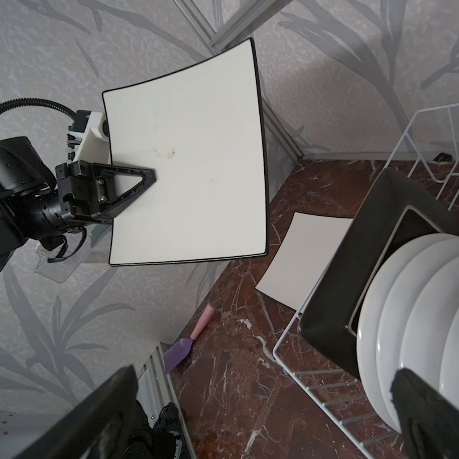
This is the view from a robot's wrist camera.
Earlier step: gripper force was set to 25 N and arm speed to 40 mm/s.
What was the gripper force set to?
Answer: 25 N
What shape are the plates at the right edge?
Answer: They are round.
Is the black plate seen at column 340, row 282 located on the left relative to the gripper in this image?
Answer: no
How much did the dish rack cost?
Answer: Can't tell from the photo.
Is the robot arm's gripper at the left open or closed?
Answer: The gripper is closed on the plate it is holding.
